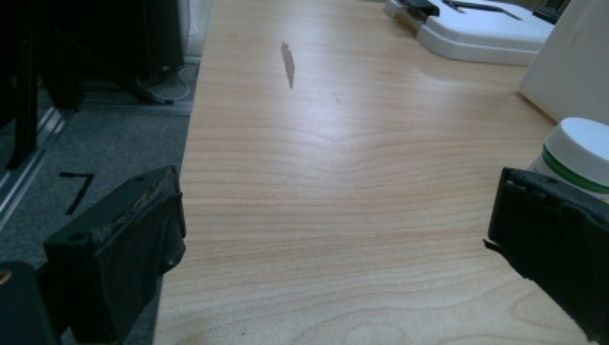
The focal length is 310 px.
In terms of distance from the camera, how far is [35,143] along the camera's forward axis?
1019 millimetres

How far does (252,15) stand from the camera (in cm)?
35.1

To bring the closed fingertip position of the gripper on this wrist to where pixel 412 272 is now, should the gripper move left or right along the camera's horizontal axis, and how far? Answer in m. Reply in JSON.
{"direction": "right", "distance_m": 0.038}

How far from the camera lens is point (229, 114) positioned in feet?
0.66

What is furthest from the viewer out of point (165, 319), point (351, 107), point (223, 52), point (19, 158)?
point (19, 158)

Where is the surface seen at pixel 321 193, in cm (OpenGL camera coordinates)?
(0.9, -1.1, -16.4)

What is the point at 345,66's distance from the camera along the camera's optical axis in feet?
0.94

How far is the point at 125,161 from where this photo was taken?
1.06 m

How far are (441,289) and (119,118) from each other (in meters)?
1.36

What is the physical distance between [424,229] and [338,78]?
159 mm

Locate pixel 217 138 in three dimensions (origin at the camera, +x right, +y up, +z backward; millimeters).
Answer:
(-50, 19, -182)

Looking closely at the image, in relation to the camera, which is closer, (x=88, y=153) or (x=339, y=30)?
(x=339, y=30)

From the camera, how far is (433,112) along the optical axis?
0.816ft

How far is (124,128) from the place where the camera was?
1.18m

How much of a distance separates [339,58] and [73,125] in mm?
1235

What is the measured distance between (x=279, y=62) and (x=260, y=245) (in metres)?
0.19

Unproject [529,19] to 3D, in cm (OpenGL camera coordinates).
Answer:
(30.5, 20.6, -41.6)

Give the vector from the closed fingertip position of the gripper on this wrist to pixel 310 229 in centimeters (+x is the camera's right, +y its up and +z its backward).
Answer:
(-0.7, -2.0, -3.3)

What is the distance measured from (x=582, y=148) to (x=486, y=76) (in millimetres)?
223

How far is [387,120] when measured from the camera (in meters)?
0.23

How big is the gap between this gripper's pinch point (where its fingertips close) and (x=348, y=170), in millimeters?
70

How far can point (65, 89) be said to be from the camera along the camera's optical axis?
3.821 ft

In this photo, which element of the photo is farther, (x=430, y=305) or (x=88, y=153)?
(x=88, y=153)

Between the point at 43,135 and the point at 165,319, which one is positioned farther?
the point at 43,135

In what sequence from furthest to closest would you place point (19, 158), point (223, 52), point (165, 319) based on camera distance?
1. point (19, 158)
2. point (223, 52)
3. point (165, 319)

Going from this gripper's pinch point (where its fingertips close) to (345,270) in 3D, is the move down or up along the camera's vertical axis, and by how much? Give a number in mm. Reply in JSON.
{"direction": "down", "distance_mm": 35}

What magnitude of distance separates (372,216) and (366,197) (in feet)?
0.04
